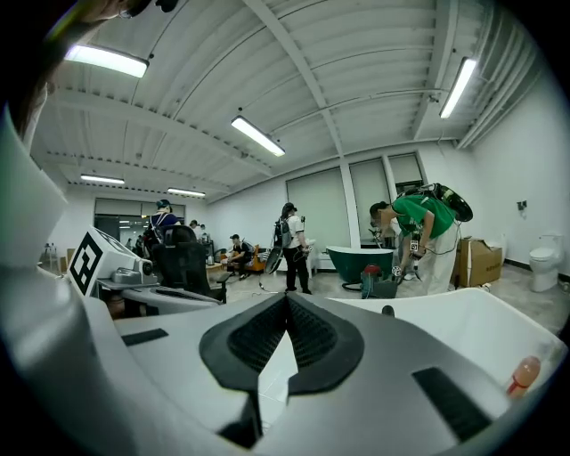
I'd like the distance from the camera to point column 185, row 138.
172 cm.
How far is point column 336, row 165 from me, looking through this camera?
305 cm.
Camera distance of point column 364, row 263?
215 cm.
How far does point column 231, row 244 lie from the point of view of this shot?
496 cm.
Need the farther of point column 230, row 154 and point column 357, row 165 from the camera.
Point column 357, row 165.
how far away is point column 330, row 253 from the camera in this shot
252 cm.
